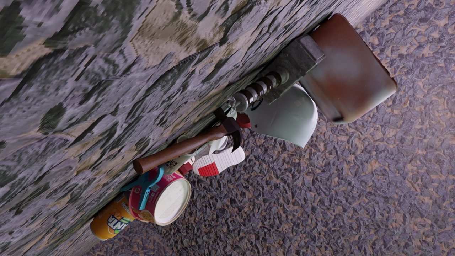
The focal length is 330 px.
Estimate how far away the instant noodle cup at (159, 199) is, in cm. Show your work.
Opposite edges: (128, 199), (189, 198)
Real span parallel to the image plane ≈ 16.6 cm
Span in the image = √((189 - 128)² + (199 - 198)²) = 61 px
Distance from the camera = focal length × real span / span in the image = 330 × 16.6 / 61 = 89.8 cm
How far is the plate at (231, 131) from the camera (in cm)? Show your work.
Opposite edges: (219, 107), (239, 147)
Real span parallel to the image plane ≈ 14.4 cm
Span in the image = √((239 - 219)² + (147 - 107)²) = 45 px
Distance from the camera = focal length × real span / span in the image = 330 × 14.4 / 45 = 105.6 cm
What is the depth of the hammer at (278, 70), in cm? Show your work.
Opposite edges: (236, 112), (316, 43)
Real span parallel to the image plane ≈ 23.1 cm
Span in the image = √((316 - 236)² + (112 - 43)²) = 106 px
Distance from the camera = focal length × real span / span in the image = 330 × 23.1 / 106 = 71.9 cm
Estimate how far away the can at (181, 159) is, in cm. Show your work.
Opposite edges: (189, 136), (164, 174)
Real span parallel to the image plane ≈ 11.2 cm
Span in the image = √((189 - 164)² + (174 - 136)²) = 45 px
Distance from the camera = focal length × real span / span in the image = 330 × 11.2 / 45 = 82.1 cm
